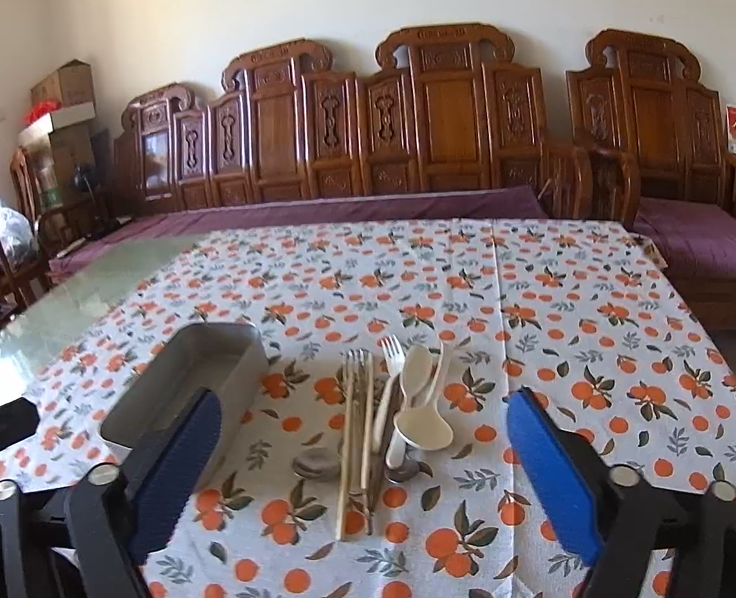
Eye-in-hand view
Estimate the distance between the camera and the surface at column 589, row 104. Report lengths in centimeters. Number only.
114.4
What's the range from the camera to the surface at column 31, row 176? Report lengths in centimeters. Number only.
133.7
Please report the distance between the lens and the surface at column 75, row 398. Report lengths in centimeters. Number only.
43.2
